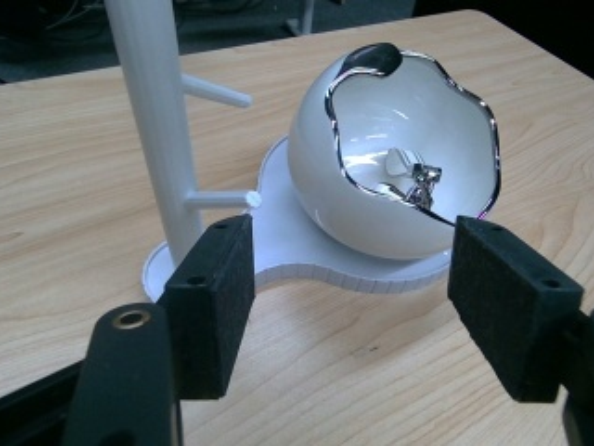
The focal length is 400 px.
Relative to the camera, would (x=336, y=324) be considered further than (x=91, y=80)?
No

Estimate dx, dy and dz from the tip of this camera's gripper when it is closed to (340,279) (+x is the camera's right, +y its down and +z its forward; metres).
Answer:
(0.014, 0.029, 0.148)

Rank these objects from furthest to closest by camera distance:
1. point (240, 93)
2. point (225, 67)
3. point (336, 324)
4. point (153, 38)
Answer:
point (225, 67)
point (336, 324)
point (240, 93)
point (153, 38)

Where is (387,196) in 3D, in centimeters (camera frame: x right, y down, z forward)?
(4.4, -1.3, 19.7)

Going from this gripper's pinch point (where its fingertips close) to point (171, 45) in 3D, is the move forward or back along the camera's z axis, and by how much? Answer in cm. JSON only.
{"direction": "forward", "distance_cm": 2.9}

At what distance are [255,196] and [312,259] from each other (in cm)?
11.1

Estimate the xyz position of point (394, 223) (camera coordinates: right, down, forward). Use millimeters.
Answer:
(50, 1, 205)

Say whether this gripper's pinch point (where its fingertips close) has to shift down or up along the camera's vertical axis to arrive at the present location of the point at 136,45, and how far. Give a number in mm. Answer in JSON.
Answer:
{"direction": "up", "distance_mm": 66}

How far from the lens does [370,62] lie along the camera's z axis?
0.22m

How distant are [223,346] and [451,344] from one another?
8.23 inches

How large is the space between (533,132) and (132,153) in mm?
385

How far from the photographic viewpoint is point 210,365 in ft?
0.25

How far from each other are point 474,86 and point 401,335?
0.33m

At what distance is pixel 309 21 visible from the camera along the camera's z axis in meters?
1.75

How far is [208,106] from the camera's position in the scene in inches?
14.78

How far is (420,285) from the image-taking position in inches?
10.52

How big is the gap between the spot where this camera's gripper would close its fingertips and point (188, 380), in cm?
5.5

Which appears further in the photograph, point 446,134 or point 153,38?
point 446,134

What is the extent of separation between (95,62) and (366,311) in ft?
5.26

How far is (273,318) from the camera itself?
247 millimetres

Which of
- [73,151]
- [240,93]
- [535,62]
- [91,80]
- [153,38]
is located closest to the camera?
[153,38]

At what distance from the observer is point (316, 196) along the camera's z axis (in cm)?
22.4

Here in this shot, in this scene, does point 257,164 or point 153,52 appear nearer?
point 153,52

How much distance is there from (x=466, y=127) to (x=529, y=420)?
184 mm

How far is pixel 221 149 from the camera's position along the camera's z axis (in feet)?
1.12

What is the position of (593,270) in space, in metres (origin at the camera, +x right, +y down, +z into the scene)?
(0.225, 0.036, 0.295)

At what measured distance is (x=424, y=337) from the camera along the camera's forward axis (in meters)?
0.25
